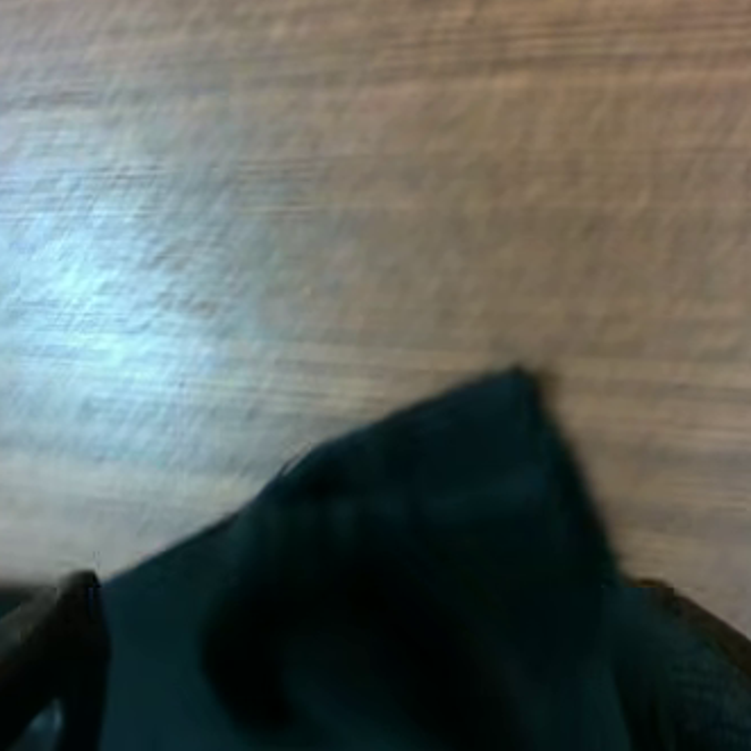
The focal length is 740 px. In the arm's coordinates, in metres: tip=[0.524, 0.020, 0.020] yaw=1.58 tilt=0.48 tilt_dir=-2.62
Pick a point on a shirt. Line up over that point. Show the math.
Shirt: pixel (429, 527)
Spot straight below the gripper: (418, 549)
Offset right in the image ≈ 0.002 m
Offset up in the image ≈ 0.004 m
Image right, in the arm's axes = (cos(yaw), sin(yaw)) = (cos(1.58), sin(1.58)) = (-0.009, 1.000)
Image up, in the arm's axes = (-sin(yaw), cos(yaw)) = (-1.000, -0.009)
Move = offset right × image right + offset up × image up = 0.002 × (-0.009, 1.000) + 0.004 × (-1.000, -0.009) = (-0.004, 0.002) m
Target = tip + move = (0.524, 0.020) + (-0.004, 0.002) = (0.520, 0.022) m
Length of the move = √((-0.004)² + 0.002²) = 0.004 m
Lined up before the move (within 0.02 m)? 0.004 < 0.02, so yes
